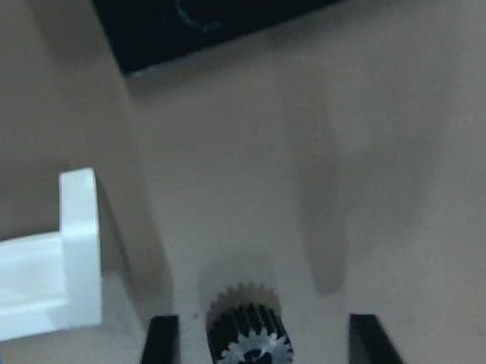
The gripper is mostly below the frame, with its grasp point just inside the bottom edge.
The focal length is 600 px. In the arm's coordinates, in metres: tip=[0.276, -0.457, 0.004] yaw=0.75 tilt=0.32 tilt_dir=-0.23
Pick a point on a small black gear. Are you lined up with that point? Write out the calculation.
Small black gear: pixel (253, 353)
Going straight down, the gripper lands at: (263, 349)
Error right in the picture ≈ -0.002 m
Error up in the picture ≈ -0.002 m
Picture right, in the arm's axes = (cos(yaw), sin(yaw)) = (cos(0.75), sin(0.75)) = (0.732, 0.682)
Picture up, in the arm's axes = (-sin(yaw), cos(yaw)) = (-0.682, 0.732)
Move = error right * picture right + error up * picture up = -0.002 * (0.732, 0.682) + (-0.002) * (-0.682, 0.732) = (0.000, -0.003) m
Goal = tip + move = (0.276, -0.457) + (0.000, -0.003) = (0.276, -0.460) m
Distance to move = sqrt(0.000^2 + (-0.003)^2) = 0.003 m
Lined up (within 0.02 m)? 0.003 < 0.02, so yes
